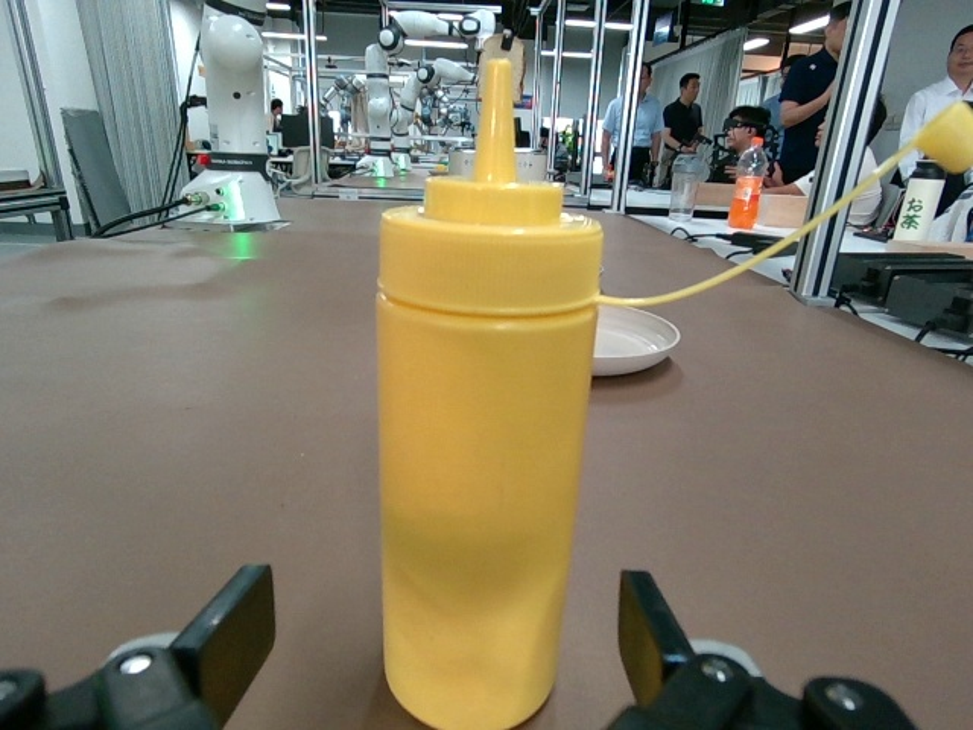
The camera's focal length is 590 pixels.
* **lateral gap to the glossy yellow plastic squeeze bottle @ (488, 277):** right: 10 mm
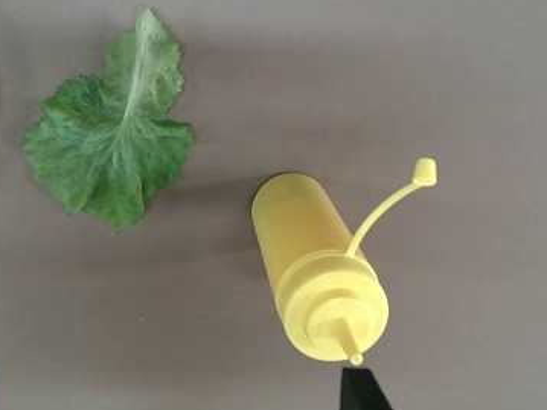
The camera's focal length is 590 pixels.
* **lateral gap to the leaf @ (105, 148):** left: 68 mm
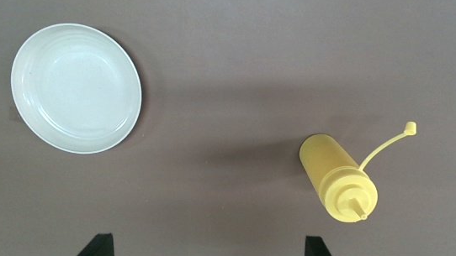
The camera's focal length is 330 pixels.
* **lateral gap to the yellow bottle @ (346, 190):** right: 138 mm
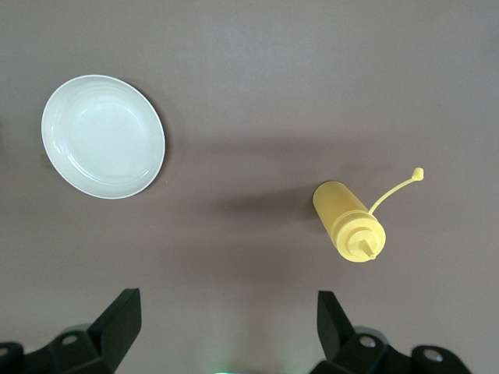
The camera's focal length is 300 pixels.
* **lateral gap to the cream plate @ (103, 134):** left: 232 mm
